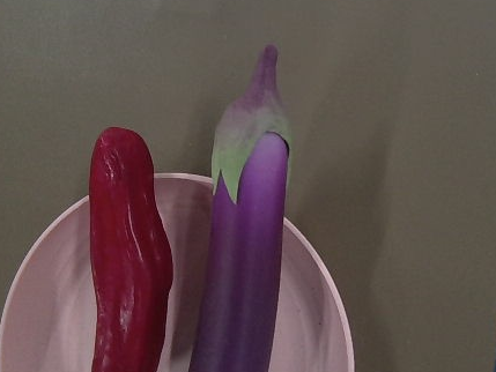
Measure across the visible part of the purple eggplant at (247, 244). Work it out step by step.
Real span ≈ 3.5 cm
Opposite edges: (210, 239), (281, 249)
Span in pixels = √((281 - 210)² + (249 - 239)²) = 72 px
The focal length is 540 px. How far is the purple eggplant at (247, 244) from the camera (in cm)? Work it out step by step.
Distance = focal length × real span / span in pixels = 540 × 3.5 / 72 = 26.2 cm
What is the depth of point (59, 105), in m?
0.344
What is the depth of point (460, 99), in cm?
29.8
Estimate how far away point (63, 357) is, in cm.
32.0
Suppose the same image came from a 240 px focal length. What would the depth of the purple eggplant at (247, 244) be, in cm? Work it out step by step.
Distance = focal length × real span / span in pixels = 240 × 3.5 / 72 = 11.7 cm
